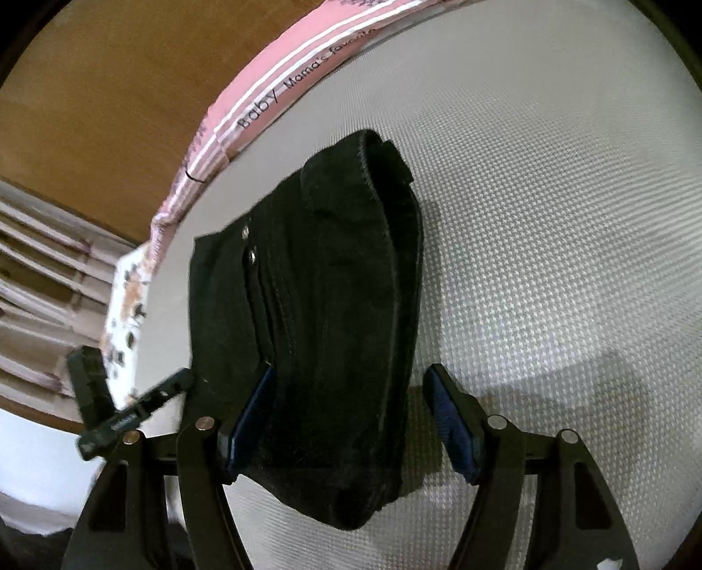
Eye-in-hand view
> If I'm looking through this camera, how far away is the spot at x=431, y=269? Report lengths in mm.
Depth: 143 millimetres.
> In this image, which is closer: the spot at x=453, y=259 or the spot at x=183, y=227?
The spot at x=453, y=259 is closest.
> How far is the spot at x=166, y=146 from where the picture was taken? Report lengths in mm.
Its depth is about 597 millimetres.
